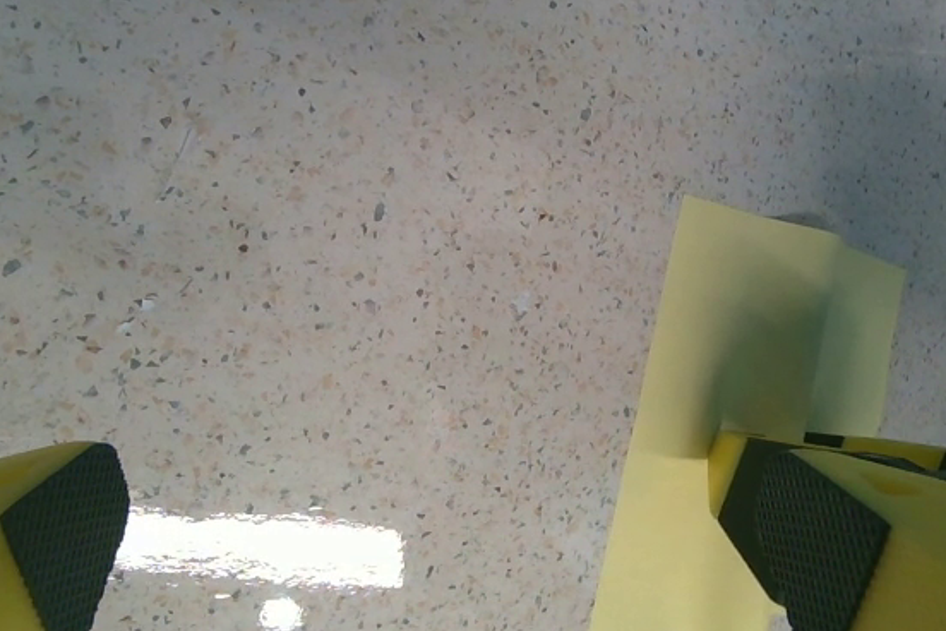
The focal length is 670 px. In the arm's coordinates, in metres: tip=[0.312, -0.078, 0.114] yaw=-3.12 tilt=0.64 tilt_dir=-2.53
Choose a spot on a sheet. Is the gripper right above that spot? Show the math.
Sheet: pixel (741, 335)
Spot straight below the gripper: (241, 315)
Offset right in the image ≈ 0.214 m
Offset up in the image ≈ -0.038 m
Image right, in the arm's axes = (cos(yaw), sin(yaw)) = (cos(-3.12), sin(-3.12)) = (-1.000, -0.022)
Image up, in the arm's axes = (-sin(yaw), cos(yaw)) = (0.022, -1.000)
Move = offset right × image right + offset up × image up = 0.214 × (-1.000, -0.022) + (-0.038) × (0.022, -1.000) = (-0.215, 0.033) m
Goal = tip + move = (0.312, -0.078) + (-0.215, 0.033) = (0.097, -0.045) m
Distance to move = √((-0.215)² + 0.033²) = 0.218 m
Lined up (within 0.02 m)? 0.218 ≥ 0.02, so no
